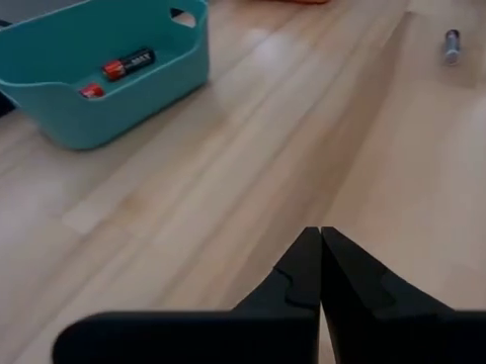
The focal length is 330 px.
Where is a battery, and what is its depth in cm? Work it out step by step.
Pixel: (141, 59)
Edge pixels: (104, 75), (153, 51)
Apparent size = √((153 − 104)² + (75 − 51)²) = 55 px
Actual size ≈ 5.0 cm
Distance from the camera = focal length × actual size / apparent size = 330 × 5.0 / 55 = 30.0 cm
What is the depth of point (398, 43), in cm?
33.4
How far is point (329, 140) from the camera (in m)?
0.237
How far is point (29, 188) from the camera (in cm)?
21.1
